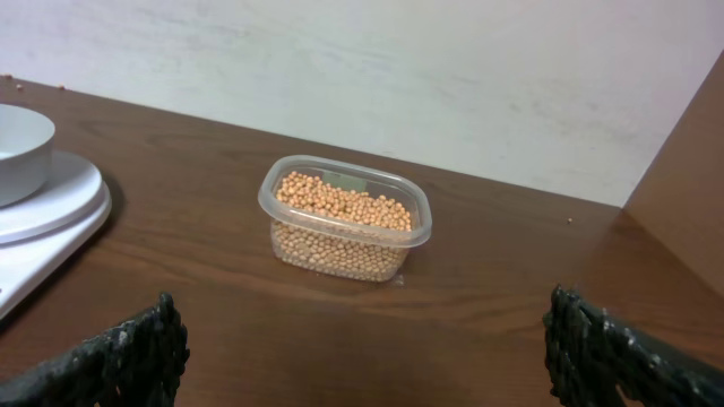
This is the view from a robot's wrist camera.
<question>Suppose the bowl at column 26, row 126 gets bumped rightward in the photo. Does that move it toward the centre?</question>
<answer>Yes.</answer>
<question>Suppose the image were accidentally flipped left-to-right. On which side of centre would the bowl at column 26, row 126 then be, left or right?</question>
<answer>Right.</answer>
<question>Would the white scale at column 49, row 222 be on the right or left hand side of a person looking over the camera's shoulder?</question>
<answer>Left.</answer>
